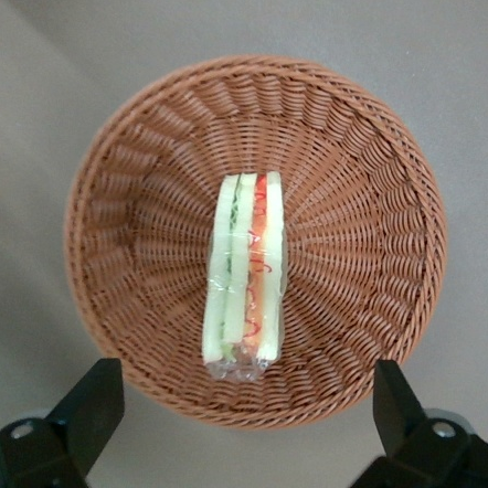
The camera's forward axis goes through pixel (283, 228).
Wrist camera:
Operator: Express the location of the sandwich relative to the camera as a 3D vector in centimetres, with the axes being x right, y down, z forward.
Robot: (-2.5, 4.0, 28.0)
